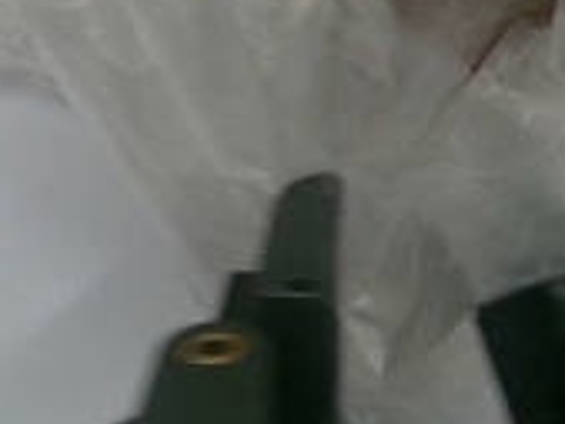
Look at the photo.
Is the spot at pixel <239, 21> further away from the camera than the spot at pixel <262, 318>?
yes
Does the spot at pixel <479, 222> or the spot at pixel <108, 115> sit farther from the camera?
the spot at pixel <108, 115>
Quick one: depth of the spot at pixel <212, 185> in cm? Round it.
11 centimetres
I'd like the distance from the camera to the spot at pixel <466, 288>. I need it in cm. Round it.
9 centimetres
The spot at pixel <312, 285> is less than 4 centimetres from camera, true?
no
